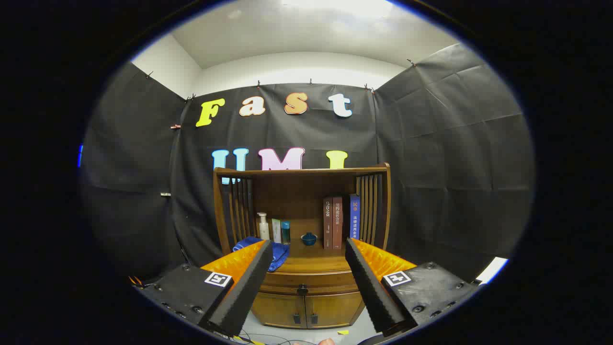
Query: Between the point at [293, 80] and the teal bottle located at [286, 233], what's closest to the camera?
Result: the teal bottle located at [286, 233]
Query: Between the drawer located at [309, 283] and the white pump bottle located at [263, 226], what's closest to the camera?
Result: the drawer
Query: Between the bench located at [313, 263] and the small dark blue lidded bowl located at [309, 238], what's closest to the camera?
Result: the bench
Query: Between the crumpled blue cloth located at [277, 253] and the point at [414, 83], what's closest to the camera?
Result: the crumpled blue cloth located at [277, 253]
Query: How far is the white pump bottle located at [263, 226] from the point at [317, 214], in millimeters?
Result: approximately 279 millimeters
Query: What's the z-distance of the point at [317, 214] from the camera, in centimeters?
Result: approximately 77.8 centimeters
